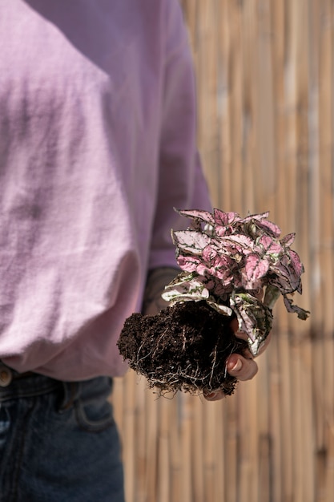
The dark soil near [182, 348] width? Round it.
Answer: ~10 cm
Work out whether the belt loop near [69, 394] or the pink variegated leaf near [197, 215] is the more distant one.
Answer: The belt loop
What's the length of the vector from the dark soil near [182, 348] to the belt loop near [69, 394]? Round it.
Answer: ~26 cm
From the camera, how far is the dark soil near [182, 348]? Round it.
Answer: ~125 cm
